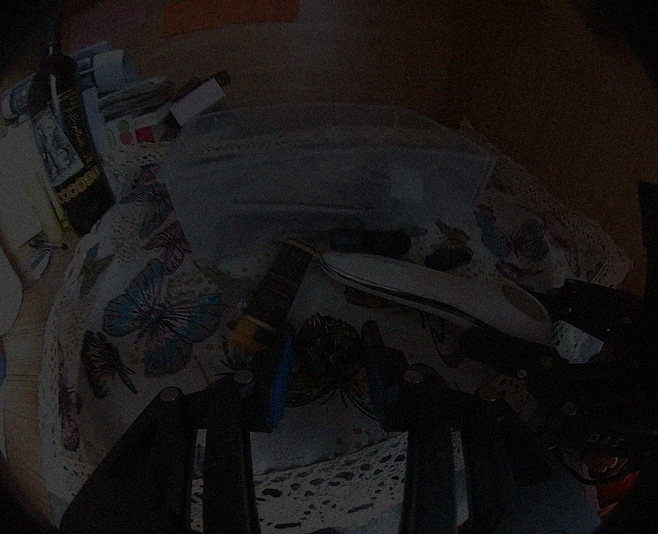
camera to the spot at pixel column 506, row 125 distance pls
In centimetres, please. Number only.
29.6
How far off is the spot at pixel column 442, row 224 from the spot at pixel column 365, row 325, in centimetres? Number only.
15.2
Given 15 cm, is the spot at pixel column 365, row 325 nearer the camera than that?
Yes
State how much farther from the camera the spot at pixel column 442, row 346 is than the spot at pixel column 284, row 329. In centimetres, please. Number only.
2.0
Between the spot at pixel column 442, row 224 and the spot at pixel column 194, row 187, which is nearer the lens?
spot at pixel column 194, row 187
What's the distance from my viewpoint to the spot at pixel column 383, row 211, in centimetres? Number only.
18.4
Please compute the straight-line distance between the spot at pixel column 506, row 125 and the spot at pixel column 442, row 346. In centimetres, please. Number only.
40.1
